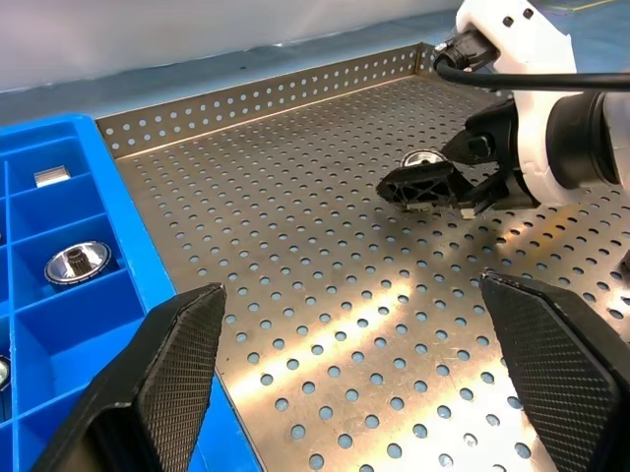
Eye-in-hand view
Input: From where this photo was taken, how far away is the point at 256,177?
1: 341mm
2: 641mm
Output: 1: 341mm
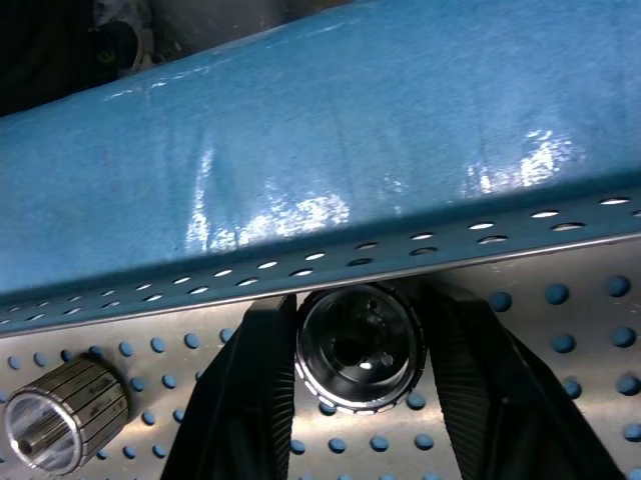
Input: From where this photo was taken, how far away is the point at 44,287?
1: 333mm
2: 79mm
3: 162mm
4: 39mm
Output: 3: 162mm
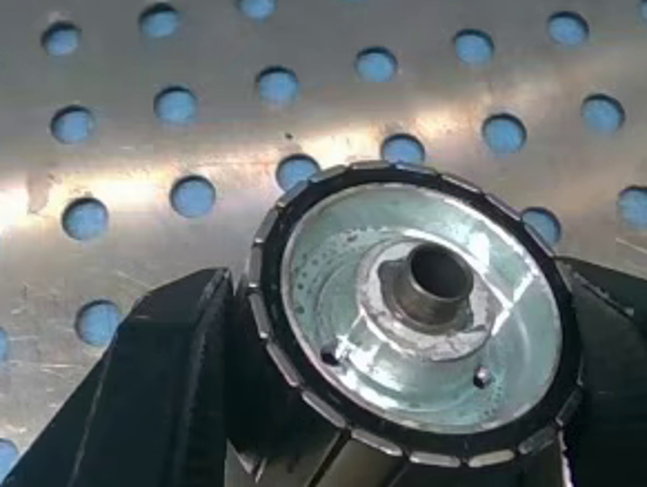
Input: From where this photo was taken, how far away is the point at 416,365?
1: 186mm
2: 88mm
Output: 2: 88mm
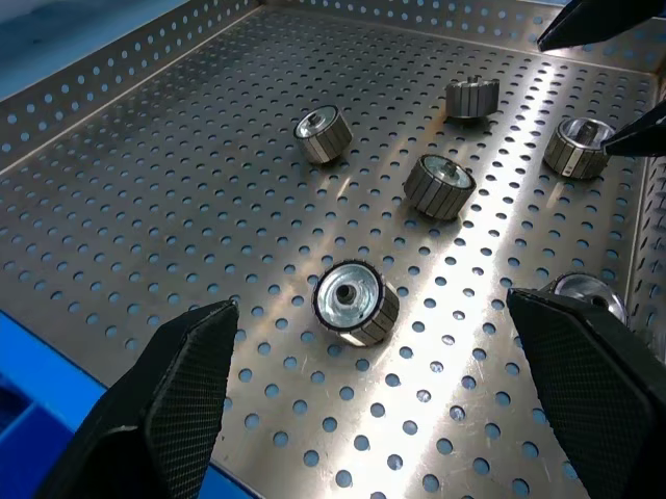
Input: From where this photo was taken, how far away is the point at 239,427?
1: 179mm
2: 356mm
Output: 1: 179mm
